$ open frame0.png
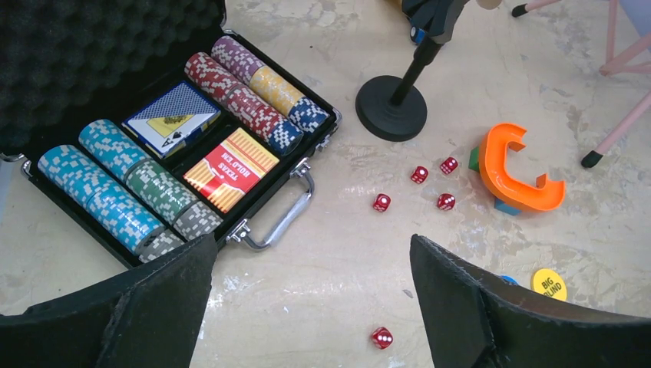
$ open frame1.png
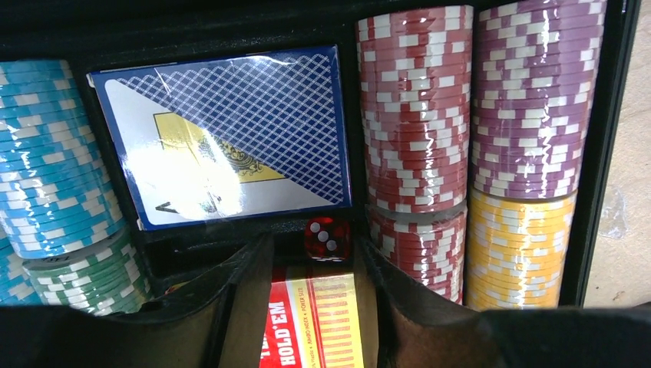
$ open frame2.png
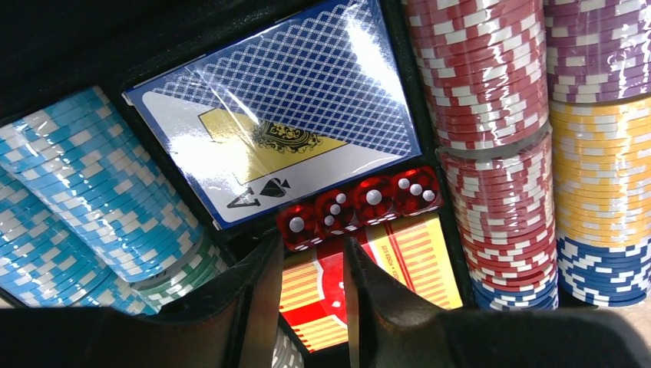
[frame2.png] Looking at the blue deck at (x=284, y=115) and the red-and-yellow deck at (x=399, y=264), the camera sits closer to the blue deck.
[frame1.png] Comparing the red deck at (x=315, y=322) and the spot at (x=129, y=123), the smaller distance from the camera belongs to the spot at (x=129, y=123).
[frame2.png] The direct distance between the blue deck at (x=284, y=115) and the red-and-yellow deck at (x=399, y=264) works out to 3.6 inches.
